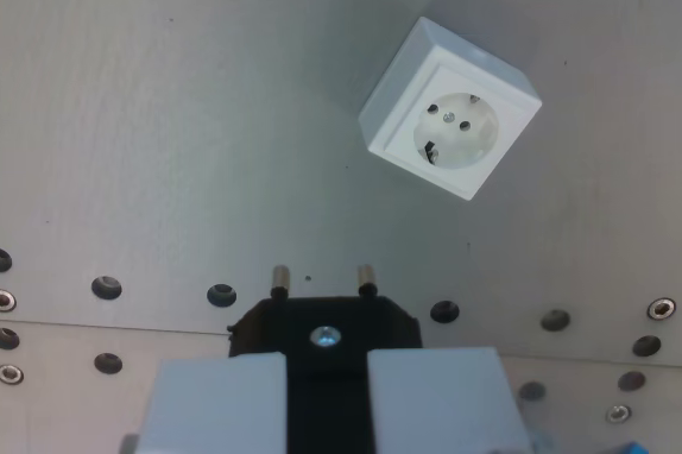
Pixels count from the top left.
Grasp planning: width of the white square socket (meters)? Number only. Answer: 0.075
